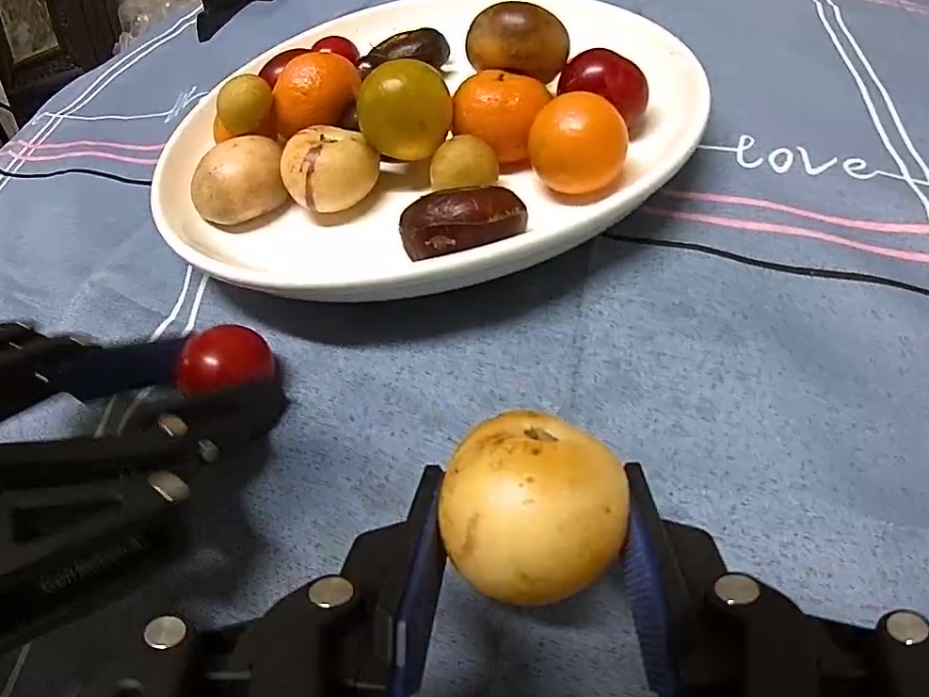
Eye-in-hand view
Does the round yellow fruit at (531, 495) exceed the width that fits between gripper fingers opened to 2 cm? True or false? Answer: true
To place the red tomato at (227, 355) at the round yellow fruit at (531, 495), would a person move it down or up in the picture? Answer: down
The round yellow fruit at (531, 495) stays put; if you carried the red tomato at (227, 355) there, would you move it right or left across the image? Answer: right
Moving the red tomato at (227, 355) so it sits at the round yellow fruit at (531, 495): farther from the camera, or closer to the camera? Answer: closer
